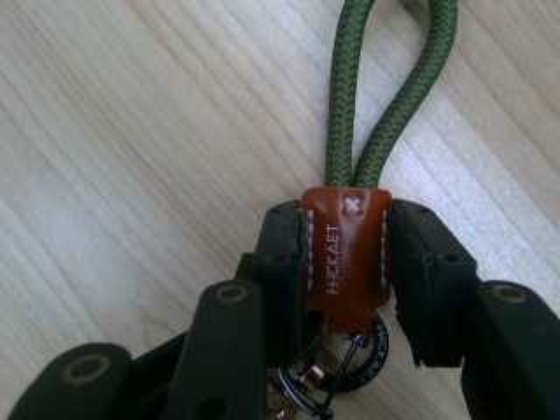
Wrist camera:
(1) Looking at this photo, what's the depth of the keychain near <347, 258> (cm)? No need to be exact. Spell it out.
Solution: Eight centimetres
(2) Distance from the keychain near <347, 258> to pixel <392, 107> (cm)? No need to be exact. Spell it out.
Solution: Four centimetres
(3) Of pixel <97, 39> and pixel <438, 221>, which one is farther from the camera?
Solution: Pixel <97, 39>
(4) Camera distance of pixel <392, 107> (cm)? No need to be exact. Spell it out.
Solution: Ten centimetres
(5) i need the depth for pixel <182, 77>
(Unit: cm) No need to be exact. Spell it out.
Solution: Twelve centimetres
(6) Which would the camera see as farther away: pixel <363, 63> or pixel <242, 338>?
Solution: Pixel <363, 63>
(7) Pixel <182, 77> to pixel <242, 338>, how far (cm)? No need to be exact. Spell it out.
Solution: Nine centimetres
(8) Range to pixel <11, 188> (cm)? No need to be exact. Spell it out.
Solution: Twelve centimetres
